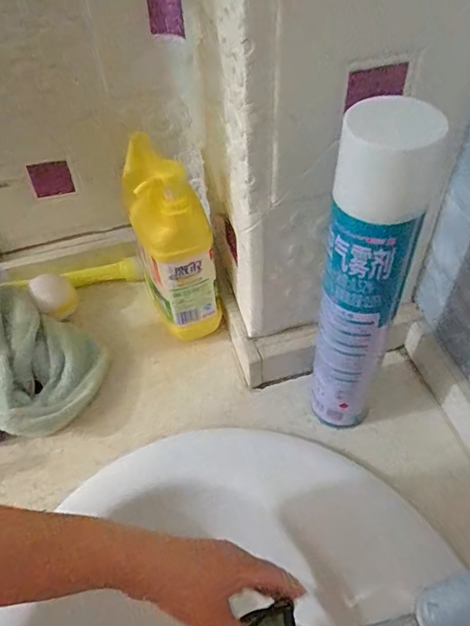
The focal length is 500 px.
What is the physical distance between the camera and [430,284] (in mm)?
541

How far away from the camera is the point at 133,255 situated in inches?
27.15

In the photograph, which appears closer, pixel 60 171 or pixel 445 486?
pixel 445 486

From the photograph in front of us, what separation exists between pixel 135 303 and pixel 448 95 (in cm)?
43.6

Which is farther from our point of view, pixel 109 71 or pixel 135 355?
pixel 135 355

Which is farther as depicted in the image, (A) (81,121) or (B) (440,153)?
(A) (81,121)

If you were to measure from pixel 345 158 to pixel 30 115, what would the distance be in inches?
15.59

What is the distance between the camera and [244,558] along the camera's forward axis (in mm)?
364

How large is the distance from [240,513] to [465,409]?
258 millimetres

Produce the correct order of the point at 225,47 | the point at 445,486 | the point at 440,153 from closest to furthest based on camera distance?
the point at 225,47 → the point at 440,153 → the point at 445,486

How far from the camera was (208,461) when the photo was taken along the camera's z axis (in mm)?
530

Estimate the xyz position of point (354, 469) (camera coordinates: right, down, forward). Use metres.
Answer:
(0.122, 0.160, 0.513)

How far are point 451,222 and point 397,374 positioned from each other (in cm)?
19.6

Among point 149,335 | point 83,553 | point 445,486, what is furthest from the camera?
point 149,335

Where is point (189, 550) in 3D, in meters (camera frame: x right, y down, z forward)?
(-0.031, 0.163, 0.344)

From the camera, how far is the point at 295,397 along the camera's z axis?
0.571 metres

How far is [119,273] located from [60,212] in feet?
0.360

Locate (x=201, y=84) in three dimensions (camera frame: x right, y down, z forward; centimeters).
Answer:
(-3.6, -25.1, 54.9)

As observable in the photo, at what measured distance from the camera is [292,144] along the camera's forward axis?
1.282ft

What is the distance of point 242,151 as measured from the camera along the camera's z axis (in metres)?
0.391

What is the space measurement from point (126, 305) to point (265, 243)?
27.3 cm

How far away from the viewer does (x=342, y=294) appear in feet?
1.273

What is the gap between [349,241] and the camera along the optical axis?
0.351m
